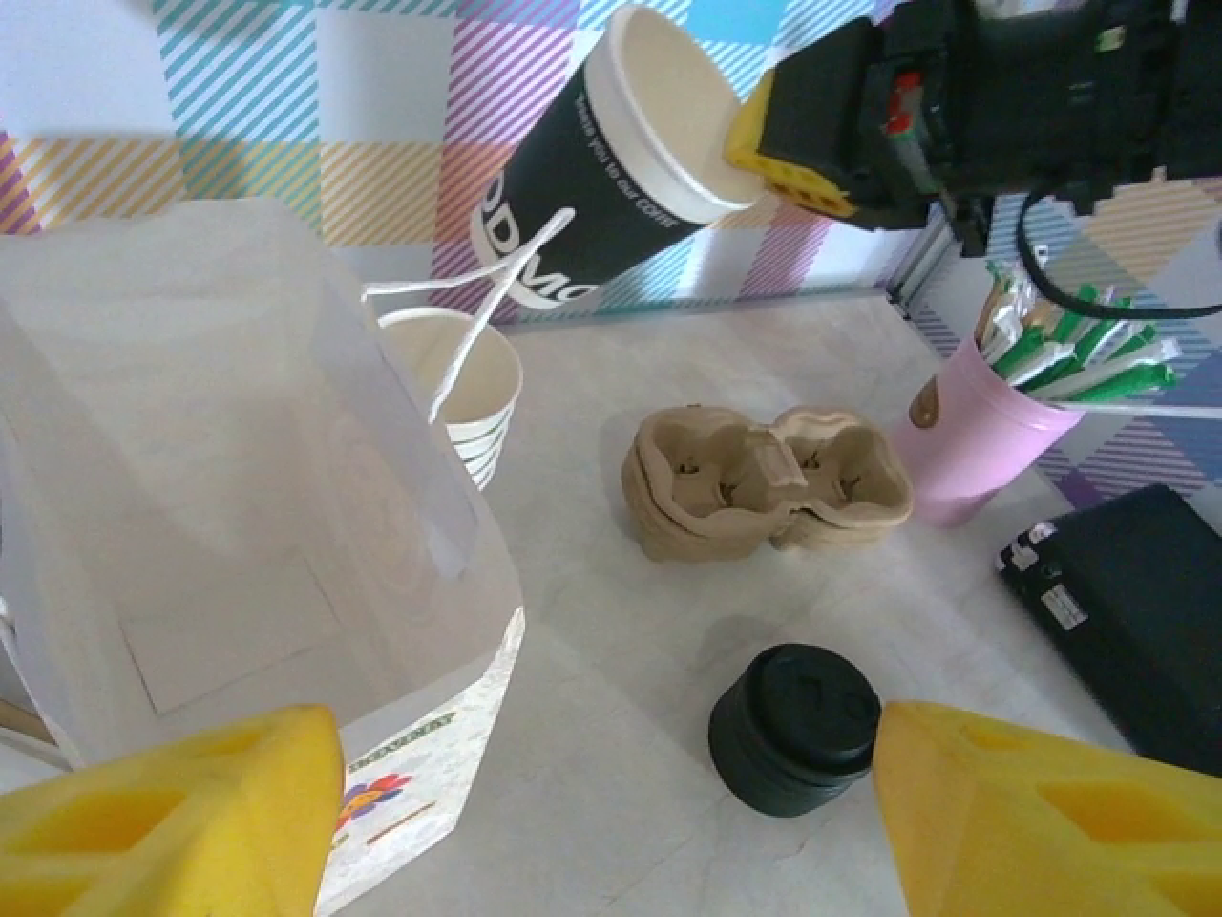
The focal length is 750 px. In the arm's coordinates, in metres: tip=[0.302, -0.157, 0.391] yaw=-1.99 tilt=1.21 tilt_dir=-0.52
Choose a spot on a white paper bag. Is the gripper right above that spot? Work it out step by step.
White paper bag: pixel (243, 530)
Going straight down, the gripper lands: below the image
Error right in the image ≈ -0.137 m
Error up in the image ≈ 0.237 m
Image right, in the arm's axes = (cos(yaw), sin(yaw)) = (cos(-1.99), sin(-1.99)) = (-0.407, -0.913)
Image up, in the arm's axes = (-sin(yaw), cos(yaw)) = (0.913, -0.407)
Move = error right * image right + error up * image up = -0.137 * (-0.407, -0.913) + 0.237 * (0.913, -0.407) = (0.272, 0.029) m
Target = tip + move = (0.302, -0.157) + (0.272, 0.029) = (0.574, -0.128) m
Distance to move = sqrt(0.272^2 + 0.029^2) = 0.274 m
Lined up (within 0.02 m)? 0.274 >= 0.02, so no
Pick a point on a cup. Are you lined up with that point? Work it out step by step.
Cup: pixel (621, 151)
Going straight down, the gripper lands: below the image
Error right in the image ≈ 0.015 m
Error up in the image ≈ 0.221 m
Image right, in the arm's axes = (cos(yaw), sin(yaw)) = (cos(-1.99), sin(-1.99)) = (-0.407, -0.913)
Image up, in the arm's axes = (-sin(yaw), cos(yaw)) = (0.913, -0.407)
Move = error right * image right + error up * image up = 0.015 * (-0.407, -0.913) + 0.221 * (0.913, -0.407) = (0.196, -0.104) m
Target = tip + move = (0.302, -0.157) + (0.196, -0.104) = (0.498, -0.261) m
Distance to move = sqrt(0.196^2 + (-0.104)^2) = 0.222 m
Lined up (within 0.02 m)? 0.222 >= 0.02, so no
